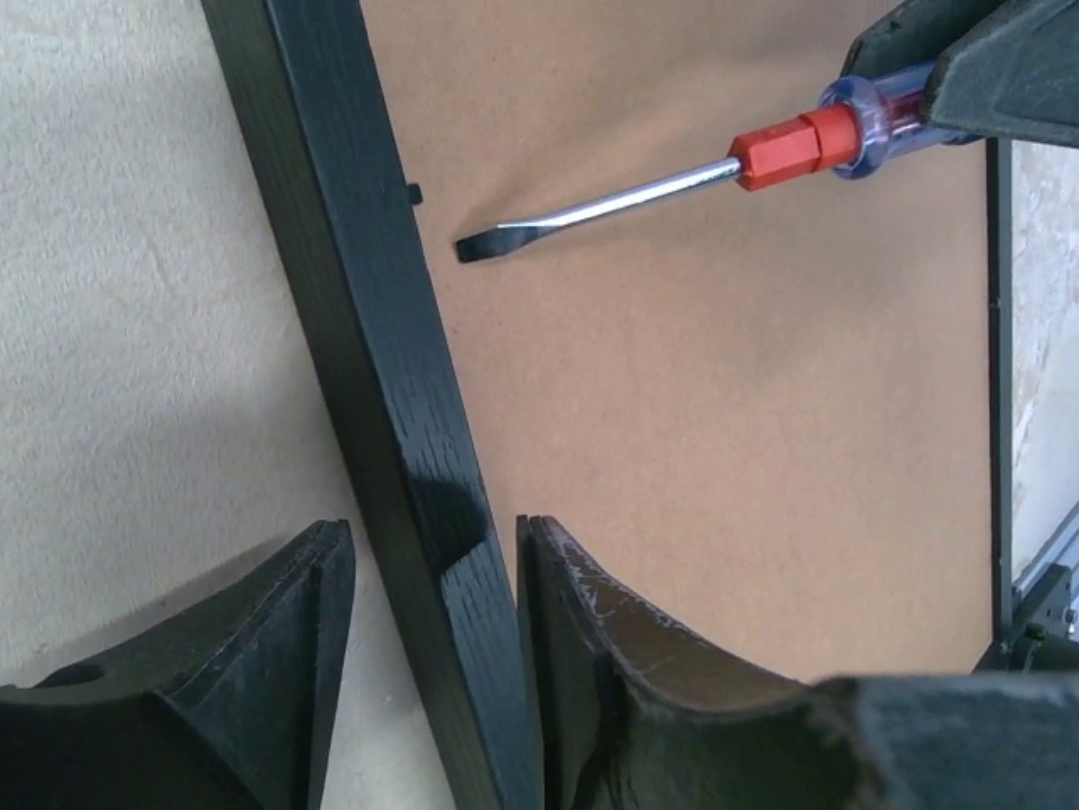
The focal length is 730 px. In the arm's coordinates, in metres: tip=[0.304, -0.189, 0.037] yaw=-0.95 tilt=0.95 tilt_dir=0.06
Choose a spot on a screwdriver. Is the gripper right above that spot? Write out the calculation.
Screwdriver: pixel (864, 127)
Spot straight below the gripper: (429, 532)
Offset right in the image ~ 0.067 m
Offset up in the image ~ 0.081 m
Image right, in the arm's axes = (cos(yaw), sin(yaw)) = (cos(-0.95), sin(-0.95)) = (0.582, -0.813)
Image up, in the arm's axes = (-sin(yaw), cos(yaw)) = (0.813, 0.582)
Move = offset right * image right + offset up * image up = 0.067 * (0.582, -0.813) + 0.081 * (0.813, 0.582) = (0.105, -0.007) m
New position = tip + move = (0.304, -0.189) + (0.105, -0.007) = (0.409, -0.196) m
Distance to move = sqrt(0.105**2 + (-0.007)**2) = 0.105 m
Lined up (within 0.02 m)? 0.105 >= 0.02, so no
